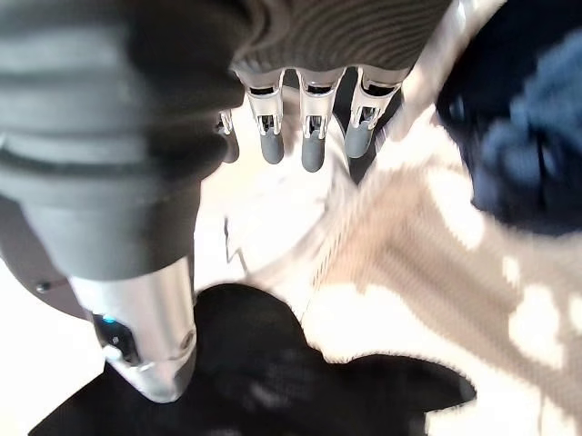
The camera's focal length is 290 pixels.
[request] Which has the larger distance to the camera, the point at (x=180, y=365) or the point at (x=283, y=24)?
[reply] point at (x=180, y=365)
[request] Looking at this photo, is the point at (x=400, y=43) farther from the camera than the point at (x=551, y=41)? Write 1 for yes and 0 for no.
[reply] 0
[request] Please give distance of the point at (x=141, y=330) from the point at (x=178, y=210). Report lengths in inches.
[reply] 1.4
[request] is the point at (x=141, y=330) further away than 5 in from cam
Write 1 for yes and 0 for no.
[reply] 0
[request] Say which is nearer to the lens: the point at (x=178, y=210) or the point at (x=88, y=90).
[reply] point at (x=88, y=90)
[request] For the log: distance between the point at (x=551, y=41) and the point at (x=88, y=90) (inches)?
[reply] 7.6
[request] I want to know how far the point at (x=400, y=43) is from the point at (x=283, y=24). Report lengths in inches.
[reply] 1.5
